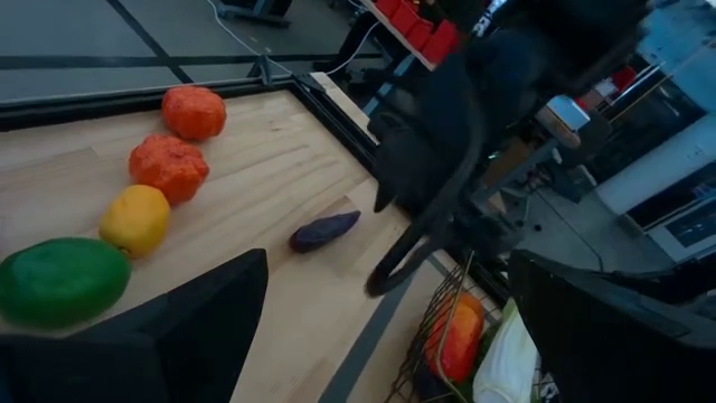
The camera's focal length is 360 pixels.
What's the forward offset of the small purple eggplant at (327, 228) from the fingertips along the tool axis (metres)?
Around 0.371 metres.
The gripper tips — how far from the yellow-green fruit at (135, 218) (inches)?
Around 12.1 inches.
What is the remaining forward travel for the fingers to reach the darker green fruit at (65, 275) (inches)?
Around 5.0 inches.
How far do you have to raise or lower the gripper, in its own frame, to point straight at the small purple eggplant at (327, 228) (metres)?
0.150 metres down.
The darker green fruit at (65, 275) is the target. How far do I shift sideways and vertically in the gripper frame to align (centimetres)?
22.2 centimetres to the left and 8.0 centimetres down.
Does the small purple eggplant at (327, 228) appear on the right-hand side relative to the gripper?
Nope.
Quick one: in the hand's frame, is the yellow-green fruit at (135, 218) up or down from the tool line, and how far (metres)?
0.069 metres down.
